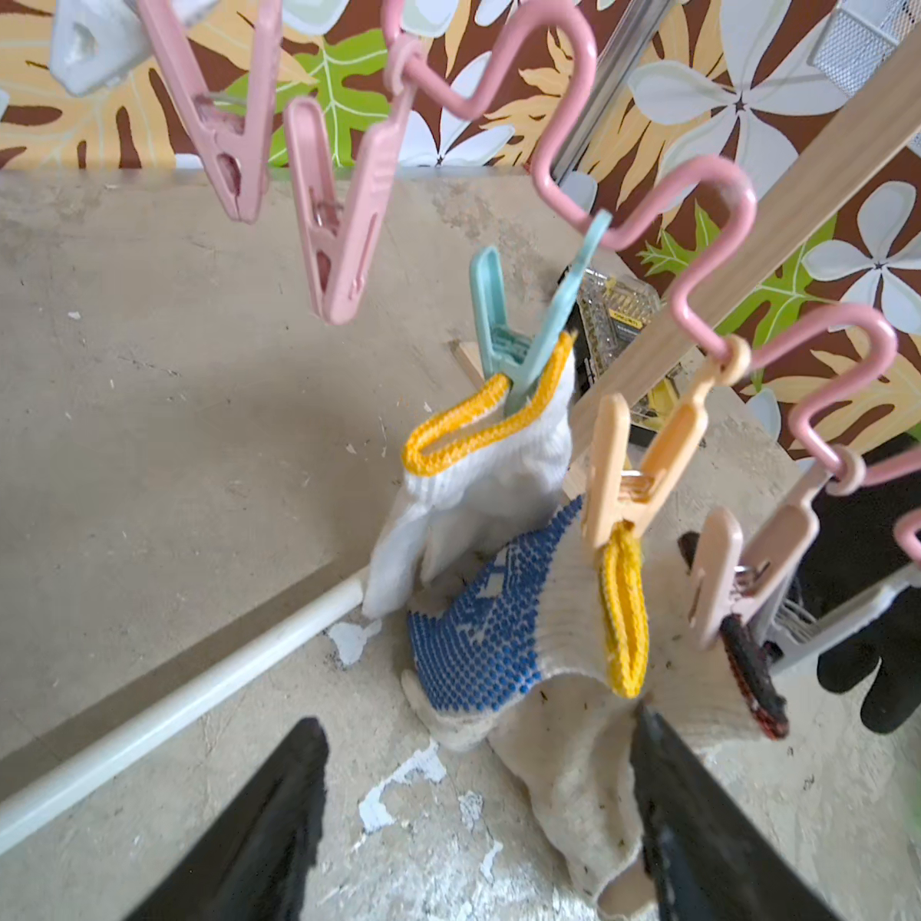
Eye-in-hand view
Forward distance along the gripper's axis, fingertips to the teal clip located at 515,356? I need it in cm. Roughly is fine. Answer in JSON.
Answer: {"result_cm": 10}
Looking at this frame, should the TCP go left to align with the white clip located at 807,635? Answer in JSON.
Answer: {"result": false}
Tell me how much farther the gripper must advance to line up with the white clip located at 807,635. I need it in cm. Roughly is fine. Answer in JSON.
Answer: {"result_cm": 8}
